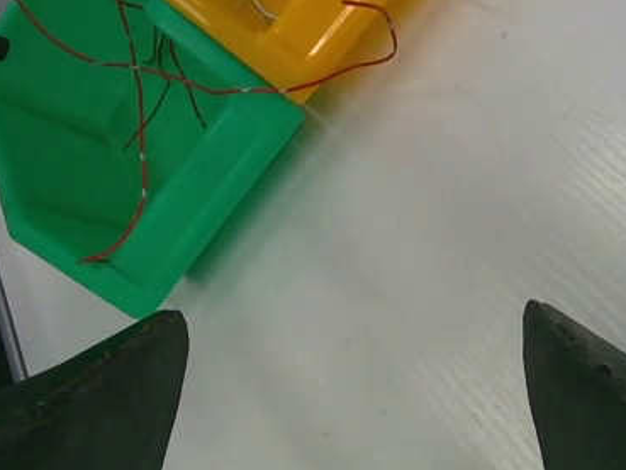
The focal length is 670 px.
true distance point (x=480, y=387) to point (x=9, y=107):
0.281 metres
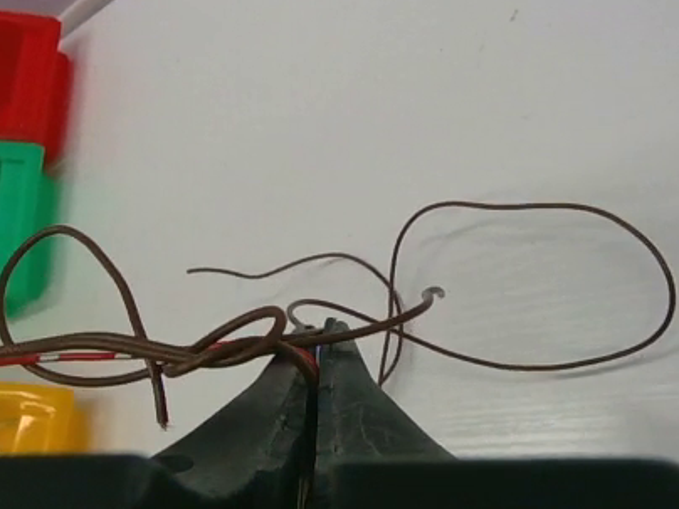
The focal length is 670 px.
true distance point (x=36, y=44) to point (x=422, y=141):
0.380 metres
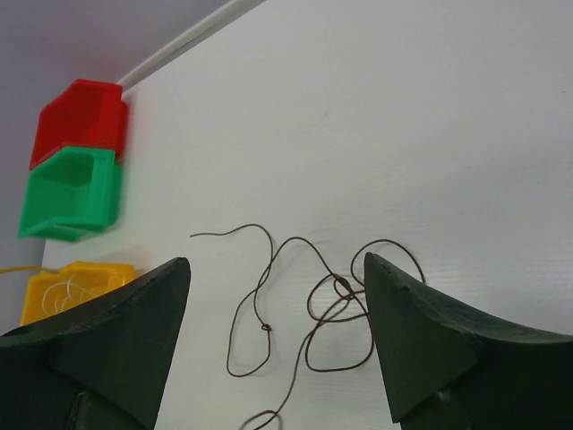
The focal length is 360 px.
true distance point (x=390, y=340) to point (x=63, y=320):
0.091 metres
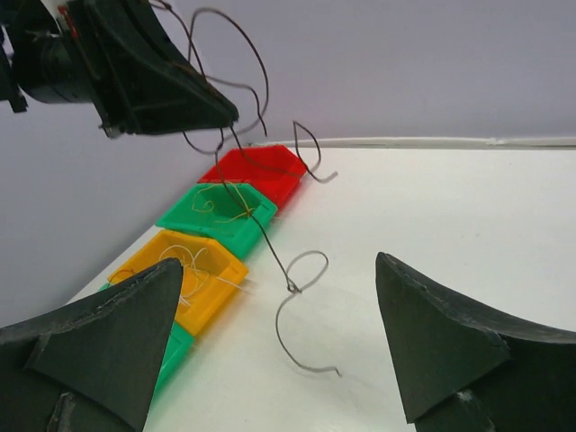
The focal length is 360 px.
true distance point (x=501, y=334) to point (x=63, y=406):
0.089 metres
